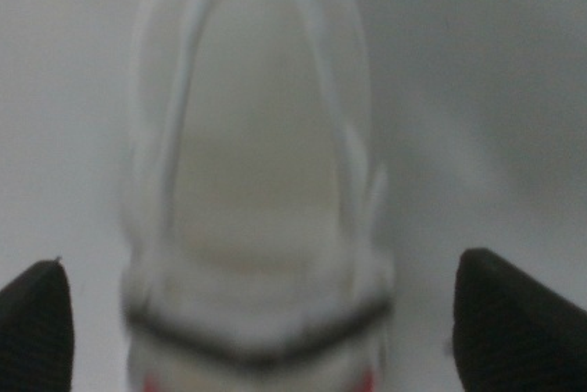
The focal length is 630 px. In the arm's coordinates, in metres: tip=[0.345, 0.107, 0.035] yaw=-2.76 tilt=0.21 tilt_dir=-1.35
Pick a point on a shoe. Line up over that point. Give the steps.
Shoe: at (249, 156)
Where the gripper would land: (258, 239)
Error right in the picture: about -0.002 m
Error up in the picture: about 0.020 m
Picture right, in the arm's axes = (cos(yaw), sin(yaw)) = (cos(-2.76), sin(-2.76)) = (-0.928, -0.372)
Picture up, in the arm's axes = (-sin(yaw), cos(yaw)) = (0.372, -0.928)
Move = error right * picture right + error up * picture up = -0.002 * (-0.928, -0.372) + 0.020 * (0.372, -0.928) = (0.009, -0.018) m
Target = tip + move = (0.345, 0.107) + (0.009, -0.018) = (0.354, 0.089) m
Distance to move = sqrt(0.009^2 + (-0.018)^2) = 0.02012 m
Lined up to begin with (within 0.02 m)? 0.02012 >= 0.02, so no
